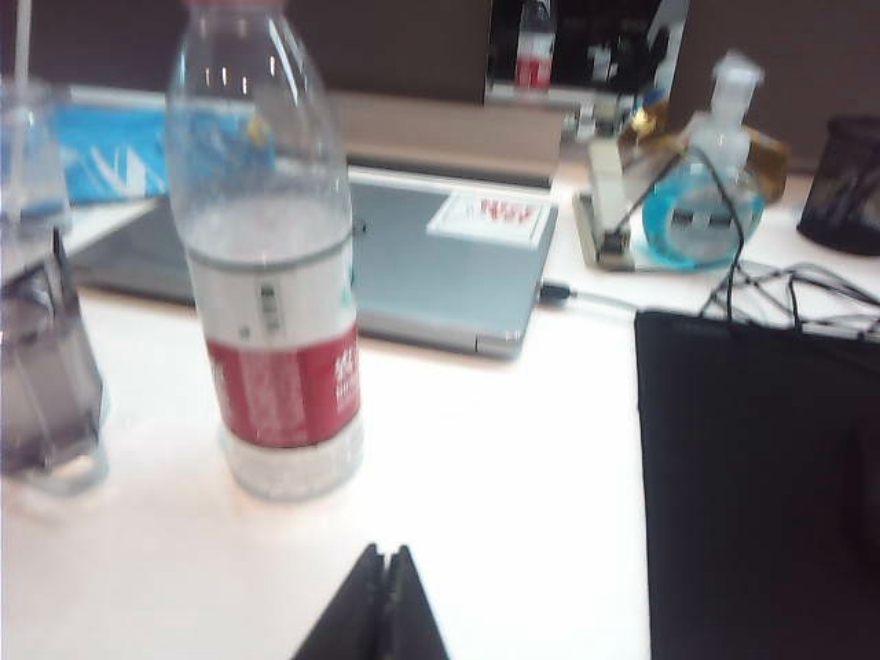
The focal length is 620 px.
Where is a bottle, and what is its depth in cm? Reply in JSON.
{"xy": [270, 261], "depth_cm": 21.3}
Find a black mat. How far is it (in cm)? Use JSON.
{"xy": [762, 480], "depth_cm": 30.4}
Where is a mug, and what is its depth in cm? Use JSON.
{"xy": [46, 365], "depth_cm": 25.7}
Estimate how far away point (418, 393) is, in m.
0.355
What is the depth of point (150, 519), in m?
0.276
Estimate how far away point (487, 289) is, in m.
0.416
